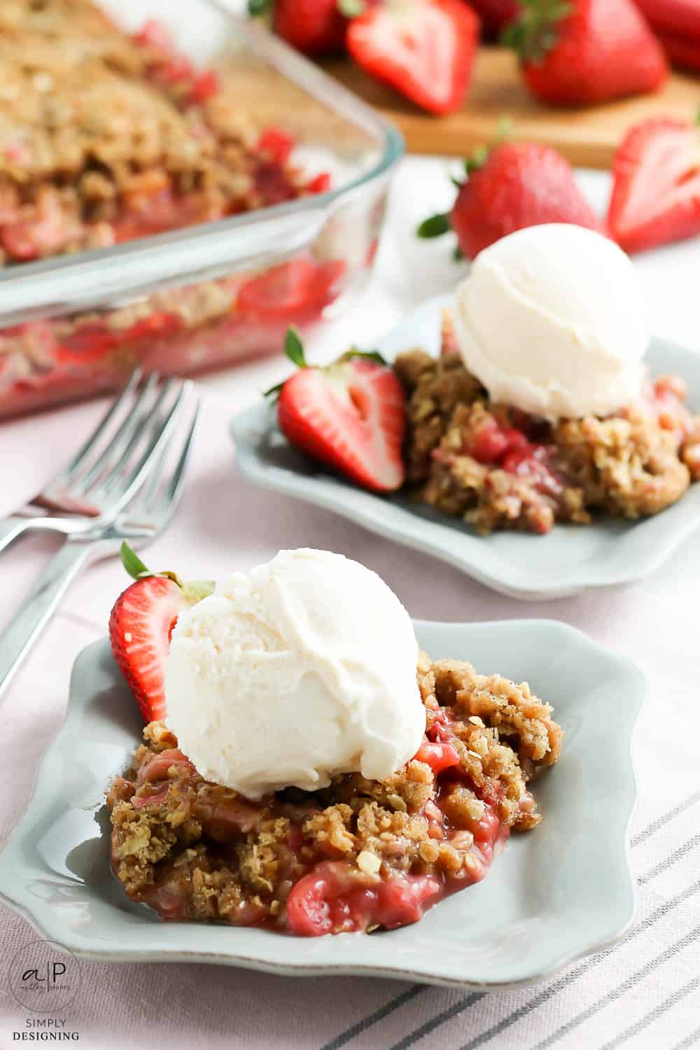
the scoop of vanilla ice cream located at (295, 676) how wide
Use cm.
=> 5.4 centimetres
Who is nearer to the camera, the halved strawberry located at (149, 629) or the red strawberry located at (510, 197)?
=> the halved strawberry
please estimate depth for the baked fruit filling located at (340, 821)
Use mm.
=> 424 millimetres
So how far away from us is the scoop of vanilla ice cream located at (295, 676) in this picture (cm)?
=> 42.6 centimetres
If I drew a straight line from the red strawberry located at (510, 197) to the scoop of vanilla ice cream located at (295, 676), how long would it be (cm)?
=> 29.0 centimetres
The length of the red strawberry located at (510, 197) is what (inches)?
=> 2.1 inches
